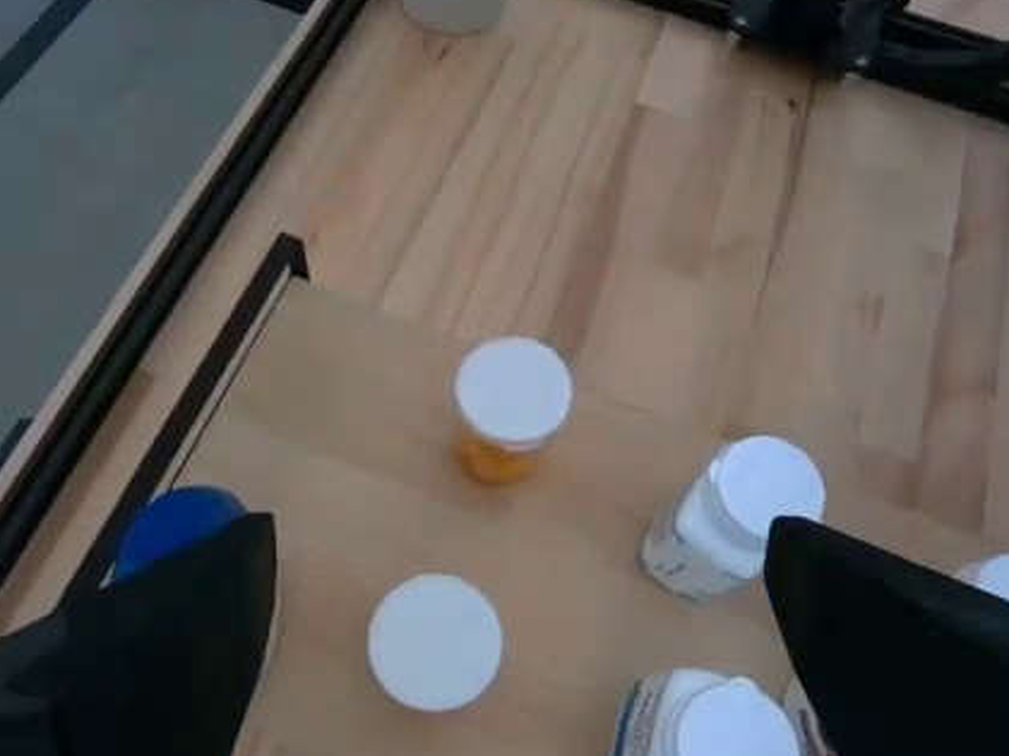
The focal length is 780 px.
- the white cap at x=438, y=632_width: 0.044 m
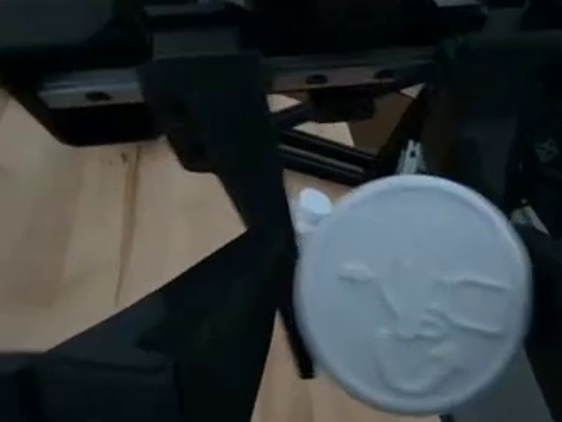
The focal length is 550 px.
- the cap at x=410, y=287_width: 0.041 m
